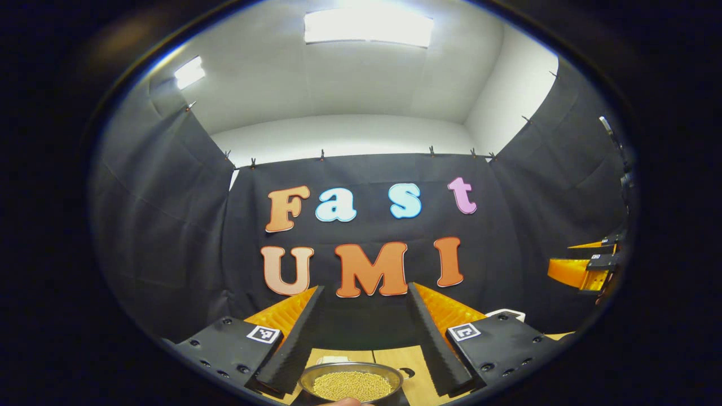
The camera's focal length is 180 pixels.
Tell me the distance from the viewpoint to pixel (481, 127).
200.5 centimeters
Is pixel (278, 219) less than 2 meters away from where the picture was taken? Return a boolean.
true
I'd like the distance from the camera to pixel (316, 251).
89.2 centimeters
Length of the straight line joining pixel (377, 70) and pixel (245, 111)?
193.5 centimeters
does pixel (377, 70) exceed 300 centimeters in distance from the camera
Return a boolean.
false
